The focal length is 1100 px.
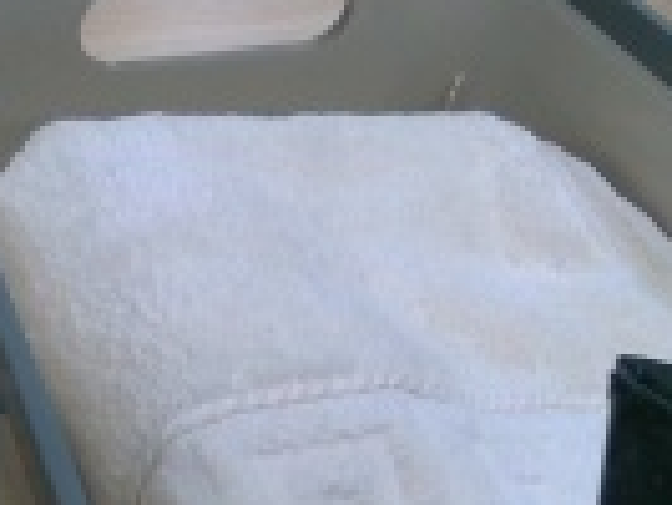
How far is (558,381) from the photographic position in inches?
9.62

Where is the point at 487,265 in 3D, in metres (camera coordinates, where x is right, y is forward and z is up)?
(0.035, 0.272, -0.004)

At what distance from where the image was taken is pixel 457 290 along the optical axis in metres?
0.258

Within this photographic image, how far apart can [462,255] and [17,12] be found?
13.3 cm

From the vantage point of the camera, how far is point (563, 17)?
1.098 feet

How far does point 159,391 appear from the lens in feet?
0.646

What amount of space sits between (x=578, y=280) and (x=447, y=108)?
110 millimetres

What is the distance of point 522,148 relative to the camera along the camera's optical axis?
30.4 centimetres

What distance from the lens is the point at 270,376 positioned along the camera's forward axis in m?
0.205

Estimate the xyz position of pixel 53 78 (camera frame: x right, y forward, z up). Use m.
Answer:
(-0.080, 0.306, 0.049)

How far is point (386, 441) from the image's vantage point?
7.84 inches

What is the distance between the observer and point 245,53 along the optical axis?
33.3 centimetres

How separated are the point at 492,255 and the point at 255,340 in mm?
84

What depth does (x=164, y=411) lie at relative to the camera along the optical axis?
19.3cm

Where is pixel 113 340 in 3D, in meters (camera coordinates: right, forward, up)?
(-0.043, 0.206, -0.017)
